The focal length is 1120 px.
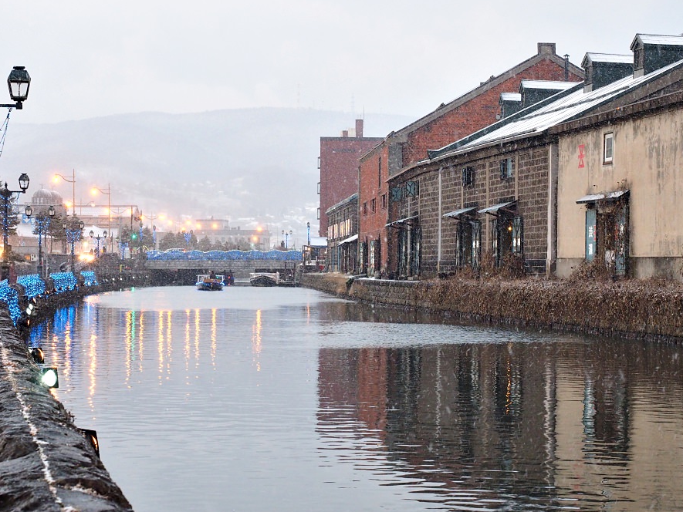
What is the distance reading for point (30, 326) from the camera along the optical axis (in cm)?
3412

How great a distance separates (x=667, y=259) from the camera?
32177mm

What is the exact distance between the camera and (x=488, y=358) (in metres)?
22.7

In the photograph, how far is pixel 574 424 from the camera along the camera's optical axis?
1356 centimetres

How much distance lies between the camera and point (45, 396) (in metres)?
9.92

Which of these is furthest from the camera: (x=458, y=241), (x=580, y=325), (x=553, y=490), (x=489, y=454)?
(x=458, y=241)

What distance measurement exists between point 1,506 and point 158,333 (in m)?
26.9

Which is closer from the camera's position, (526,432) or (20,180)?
(526,432)

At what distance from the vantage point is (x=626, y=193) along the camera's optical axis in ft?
114

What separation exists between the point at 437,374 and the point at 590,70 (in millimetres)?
32296

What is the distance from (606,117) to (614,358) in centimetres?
1532

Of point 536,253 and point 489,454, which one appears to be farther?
point 536,253

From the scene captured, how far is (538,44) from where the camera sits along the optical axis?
64790 mm

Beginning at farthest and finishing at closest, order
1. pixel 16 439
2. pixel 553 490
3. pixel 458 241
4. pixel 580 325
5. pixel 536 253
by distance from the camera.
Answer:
pixel 458 241
pixel 536 253
pixel 580 325
pixel 553 490
pixel 16 439

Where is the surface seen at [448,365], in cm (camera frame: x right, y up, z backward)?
(204, -210, -2143)

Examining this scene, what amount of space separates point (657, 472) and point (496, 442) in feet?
7.12

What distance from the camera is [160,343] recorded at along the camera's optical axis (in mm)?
27829

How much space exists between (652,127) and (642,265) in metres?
4.16

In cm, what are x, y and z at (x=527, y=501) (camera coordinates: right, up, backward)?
(152, -201, -911)

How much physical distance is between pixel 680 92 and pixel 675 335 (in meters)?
9.05

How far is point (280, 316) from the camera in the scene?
43016 mm

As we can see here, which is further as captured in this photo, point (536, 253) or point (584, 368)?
point (536, 253)

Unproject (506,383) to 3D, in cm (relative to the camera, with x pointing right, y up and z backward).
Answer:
(268, -207, -1808)
